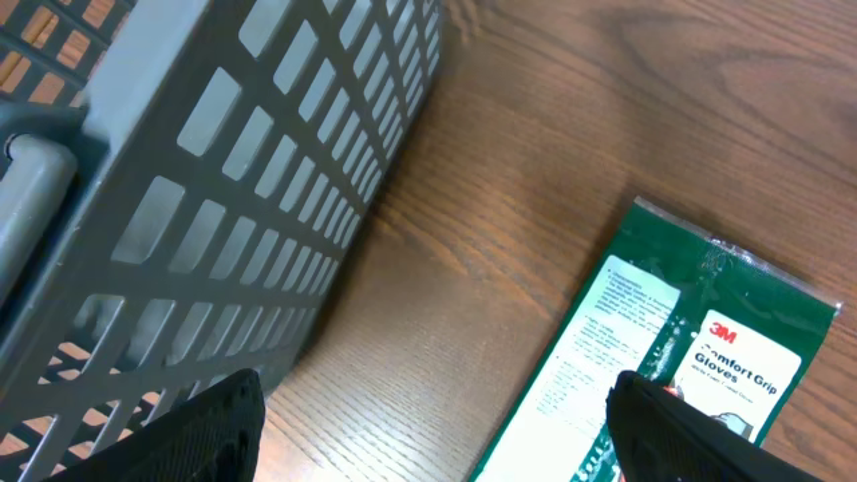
Operator: Which side would I find the green glove package at x=691, y=315 on relative to my fingers, left or right?
Robot: right
Operator: How far forward until the jaws are level with the green glove package at x=691, y=315?
Robot: 160 mm
